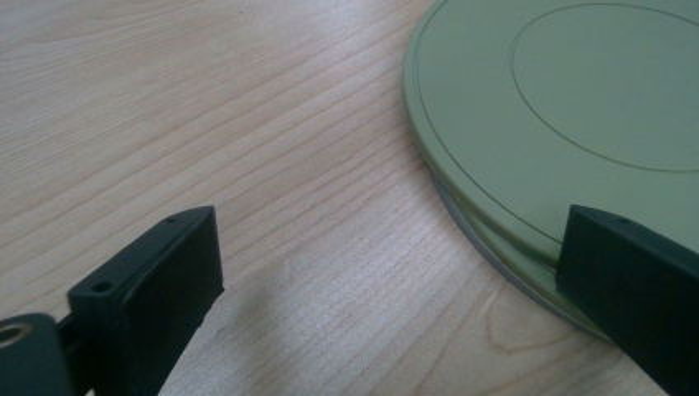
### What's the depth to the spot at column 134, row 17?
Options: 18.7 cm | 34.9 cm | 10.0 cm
18.7 cm

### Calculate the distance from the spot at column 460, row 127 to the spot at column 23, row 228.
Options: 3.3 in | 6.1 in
6.1 in

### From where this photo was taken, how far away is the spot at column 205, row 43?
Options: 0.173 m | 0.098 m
0.173 m

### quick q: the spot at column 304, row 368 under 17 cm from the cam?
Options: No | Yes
Yes

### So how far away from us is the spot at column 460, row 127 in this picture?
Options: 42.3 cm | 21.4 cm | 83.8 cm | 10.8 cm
10.8 cm

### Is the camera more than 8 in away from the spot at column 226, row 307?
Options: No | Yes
No

